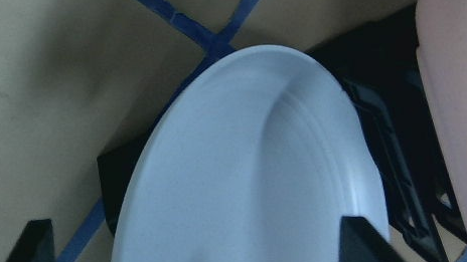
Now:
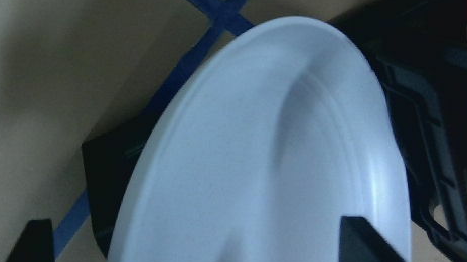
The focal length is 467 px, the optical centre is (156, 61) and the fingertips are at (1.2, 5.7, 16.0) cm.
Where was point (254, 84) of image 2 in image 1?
[237, 101]
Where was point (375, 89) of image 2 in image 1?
[349, 107]
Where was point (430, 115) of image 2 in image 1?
[387, 126]
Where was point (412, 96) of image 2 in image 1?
[371, 109]
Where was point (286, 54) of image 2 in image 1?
[266, 77]
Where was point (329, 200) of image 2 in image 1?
[313, 206]
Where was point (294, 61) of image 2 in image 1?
[274, 83]
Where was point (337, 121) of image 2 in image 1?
[317, 136]
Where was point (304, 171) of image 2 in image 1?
[287, 178]
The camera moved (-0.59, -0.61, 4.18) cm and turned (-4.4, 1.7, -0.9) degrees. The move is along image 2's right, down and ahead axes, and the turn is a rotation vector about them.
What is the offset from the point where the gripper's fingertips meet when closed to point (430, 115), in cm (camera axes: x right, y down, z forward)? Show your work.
Match in image 1: (387, 126)
Lens distortion: small
Corrected for the turn = (387, 126) rotated by (4.4, -1.7, 0.9) degrees = (368, 93)
Parallax in x = 368 - 430 = -62 px
Pixels from centre = 368 - 156 = 212 px
Depth = (focal length * move right - pixels from centre * move ahead) / parallax = (467 * (-0.59) - 212 * 4.18) / (-62) = (-275.53 - 886.16) / (-62) = -1161.69 / (-62) = 18.7 cm
Right of the camera = (x - centre x) * depth / focal length = (430 - 156) * 18.7 / 467 = 11.0 cm
Down from the camera = (y - centre y) * depth / focal length = (115 - 61) * 18.7 / 467 = 2.2 cm
Offset = (right, down, depth) - fingertips = (11.0, 2.2, 18.7) - (1.2, 5.7, 16.0) = (9.8, -3.5, 2.7) cm
Between the fingers? no
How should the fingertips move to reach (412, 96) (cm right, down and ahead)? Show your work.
Match in image 1: (371, 109)
Lens distortion: small
Corrected for the turn = (371, 109) rotated by (4.4, -1.7, 0.9) degrees = (353, 76)
Parallax in x = 353 - 412 = -59 px
Pixels from centre = 353 - 156 = 197 px
Depth = (focal length * move right - pixels from centre * move ahead) / parallax = (467 * (-0.59) - 197 * 4.18) / (-59) = (-275.53 - 823.46) / (-59) = -1098.99 / (-59) = 18.6 cm
Right of the camera = (x - centre x) * depth / focal length = (412 - 156) * 18.6 / 467 = 10.2 cm
Down from the camera = (y - centre y) * depth / focal length = (96 - 61) * 18.6 / 467 = 1.4 cm
Offset = (right, down, depth) - fingertips = (10.2, 1.4, 18.6) - (1.2, 5.7, 16.0) = (9.0, -4.3, 2.6) cm
Between the fingers? no
